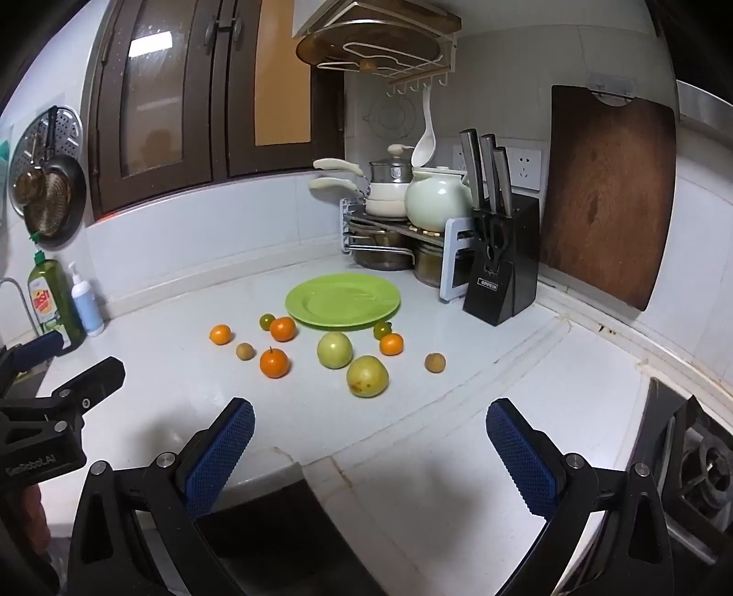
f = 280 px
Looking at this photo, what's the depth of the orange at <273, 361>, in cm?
35.0 cm

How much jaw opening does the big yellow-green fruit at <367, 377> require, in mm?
47 mm

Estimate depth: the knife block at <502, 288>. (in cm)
44.4 cm

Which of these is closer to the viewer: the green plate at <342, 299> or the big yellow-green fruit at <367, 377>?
The big yellow-green fruit

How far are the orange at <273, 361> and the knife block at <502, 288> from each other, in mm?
378 mm

